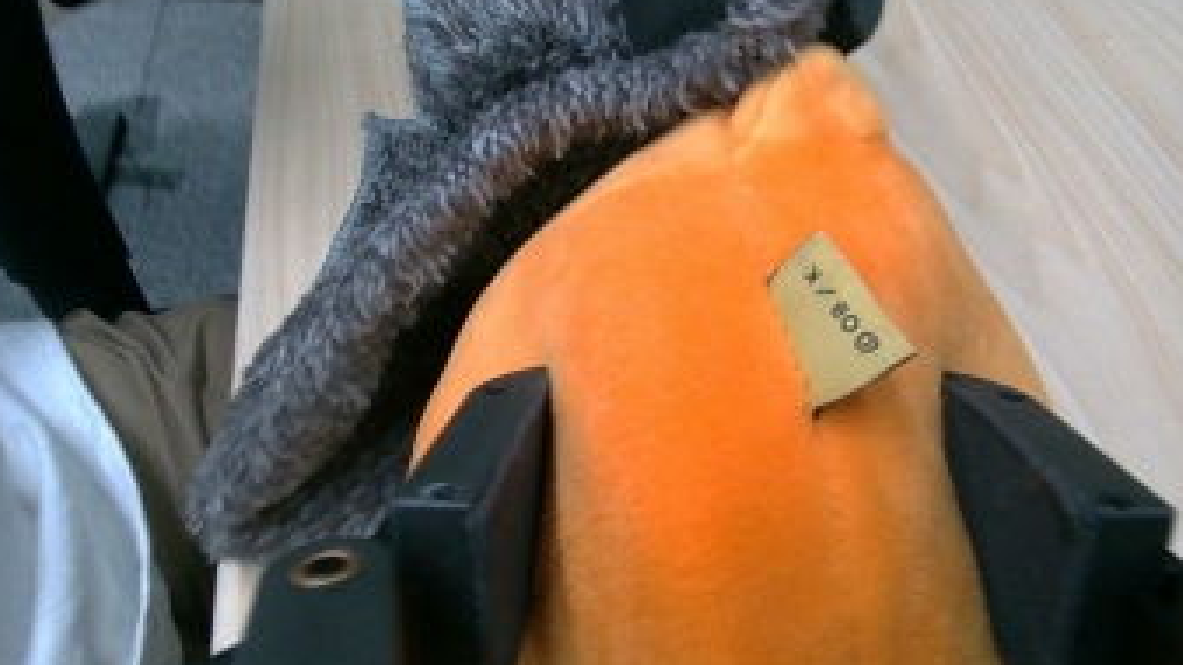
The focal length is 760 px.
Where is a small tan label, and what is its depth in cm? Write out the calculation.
Location: (852, 344)
Edges: (794, 348), (869, 290)
Span in the image = √((869 − 794)² + (348 − 290)²) = 95 px
True span ≈ 1.1 cm
Depth = focal length × true span ÷ span in the image = 760 × 1.1 ÷ 95 = 8.8 cm
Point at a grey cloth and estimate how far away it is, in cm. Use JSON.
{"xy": [540, 99], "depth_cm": 13.0}
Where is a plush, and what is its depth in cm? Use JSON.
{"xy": [757, 645], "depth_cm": 7.3}
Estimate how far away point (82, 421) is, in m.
0.280
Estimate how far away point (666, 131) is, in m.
0.124
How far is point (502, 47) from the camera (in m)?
0.138
